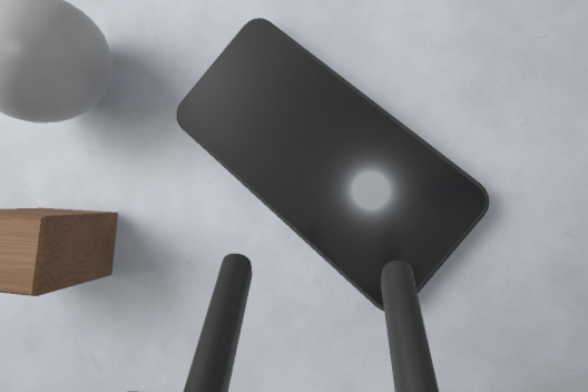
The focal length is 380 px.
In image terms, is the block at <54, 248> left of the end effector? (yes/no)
yes
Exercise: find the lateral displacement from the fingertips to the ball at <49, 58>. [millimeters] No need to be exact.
126 mm left
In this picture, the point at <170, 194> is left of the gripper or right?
left
